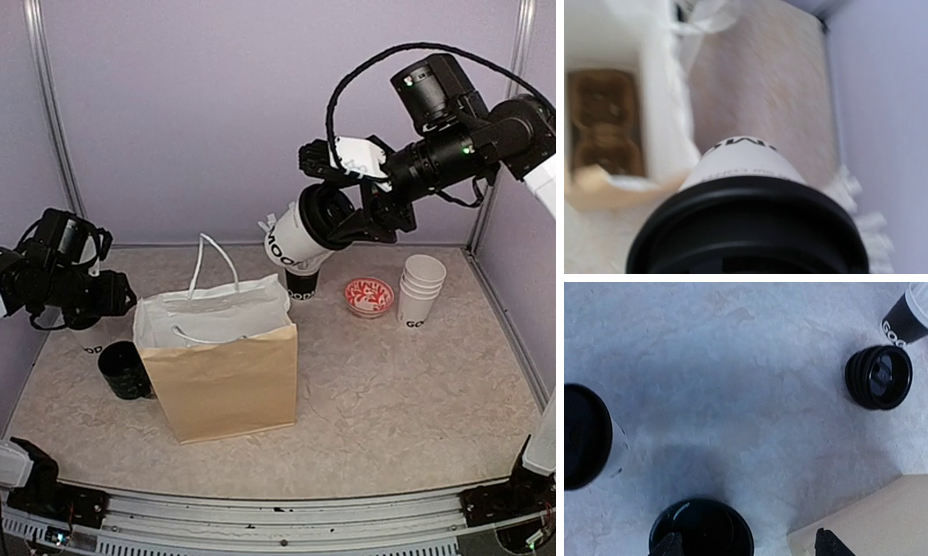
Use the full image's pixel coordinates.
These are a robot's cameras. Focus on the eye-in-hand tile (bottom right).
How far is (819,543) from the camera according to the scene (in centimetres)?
8.4

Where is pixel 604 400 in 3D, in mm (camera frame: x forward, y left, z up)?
(282, 181, 25)

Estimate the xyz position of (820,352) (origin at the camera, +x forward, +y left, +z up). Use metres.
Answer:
(0.348, -0.110, 0.099)

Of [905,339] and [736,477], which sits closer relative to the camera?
[736,477]

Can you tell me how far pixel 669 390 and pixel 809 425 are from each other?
18.5cm

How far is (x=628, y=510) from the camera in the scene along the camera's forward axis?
0.255 m

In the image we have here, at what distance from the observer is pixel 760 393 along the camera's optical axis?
0.316 m

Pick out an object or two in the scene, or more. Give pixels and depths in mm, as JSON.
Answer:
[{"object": "dark green mug", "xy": [701, 541], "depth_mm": 239}]

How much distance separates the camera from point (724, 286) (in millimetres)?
351

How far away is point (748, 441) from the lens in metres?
0.299

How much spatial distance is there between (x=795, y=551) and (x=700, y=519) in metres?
0.123

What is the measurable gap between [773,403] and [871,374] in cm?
13.9

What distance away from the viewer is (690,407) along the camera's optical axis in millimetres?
297

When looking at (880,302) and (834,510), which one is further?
(880,302)

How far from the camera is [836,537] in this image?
8.1 centimetres

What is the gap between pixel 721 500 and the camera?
277 millimetres

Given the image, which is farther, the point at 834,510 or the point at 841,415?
the point at 841,415

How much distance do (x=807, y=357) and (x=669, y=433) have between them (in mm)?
217
